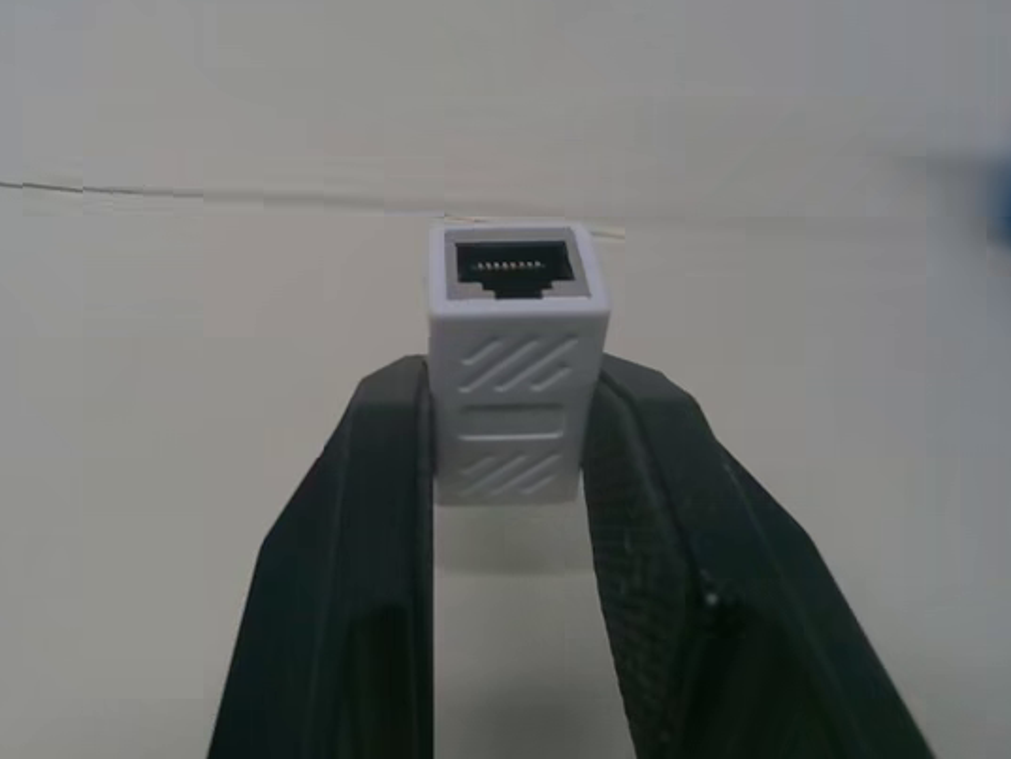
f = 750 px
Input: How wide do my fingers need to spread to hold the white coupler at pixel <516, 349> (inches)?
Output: roughly 0.8in
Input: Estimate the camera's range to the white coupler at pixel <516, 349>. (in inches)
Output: Estimated at 3.2in.
